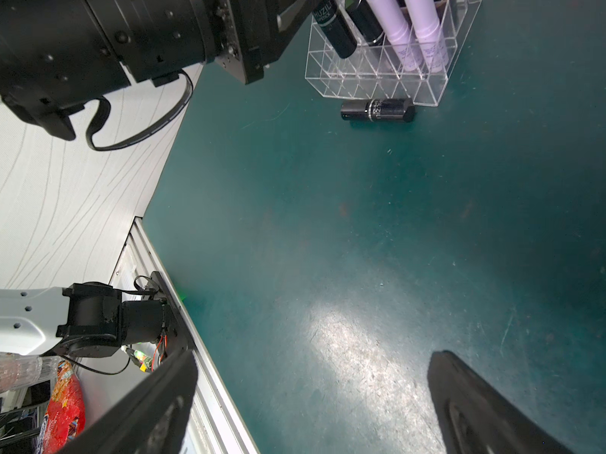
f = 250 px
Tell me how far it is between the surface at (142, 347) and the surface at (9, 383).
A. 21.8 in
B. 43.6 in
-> A.
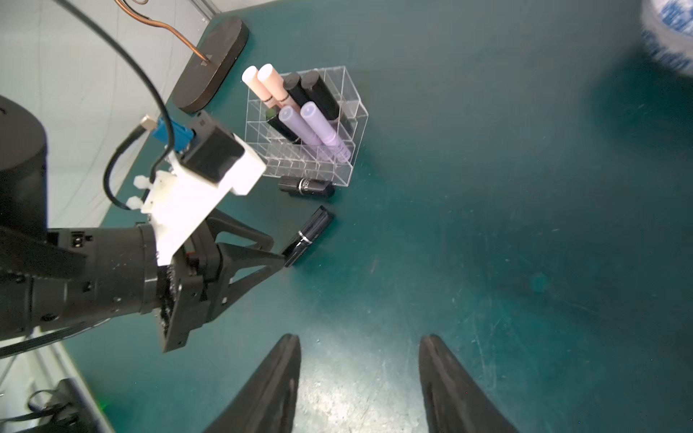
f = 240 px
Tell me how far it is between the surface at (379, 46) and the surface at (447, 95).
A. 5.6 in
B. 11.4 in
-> A.
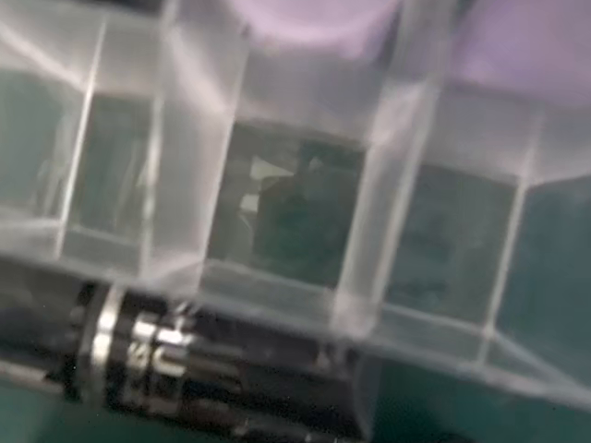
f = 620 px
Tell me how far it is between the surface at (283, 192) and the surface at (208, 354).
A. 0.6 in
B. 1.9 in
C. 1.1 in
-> C.
